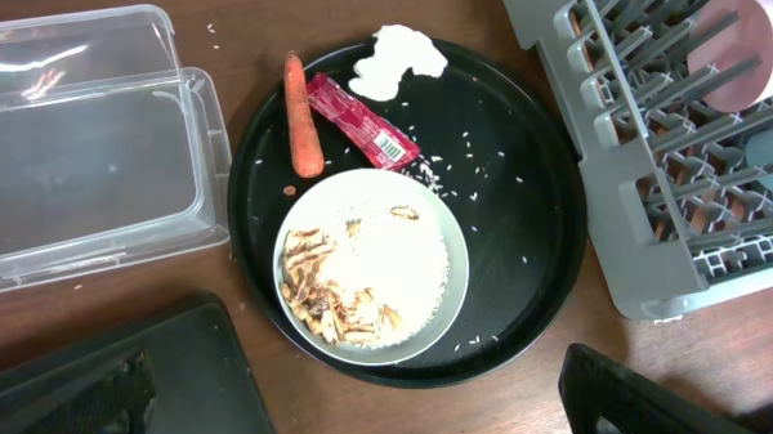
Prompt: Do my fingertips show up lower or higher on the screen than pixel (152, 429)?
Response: Higher.

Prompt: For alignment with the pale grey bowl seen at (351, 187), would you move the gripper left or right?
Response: Left.

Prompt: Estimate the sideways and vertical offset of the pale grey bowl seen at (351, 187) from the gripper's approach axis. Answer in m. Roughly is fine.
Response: 0.01 metres left, 0.08 metres down.

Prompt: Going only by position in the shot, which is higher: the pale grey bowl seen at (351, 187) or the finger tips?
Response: The pale grey bowl seen at (351, 187).

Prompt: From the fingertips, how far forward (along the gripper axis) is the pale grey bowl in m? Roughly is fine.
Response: Approx. 0.32 metres.

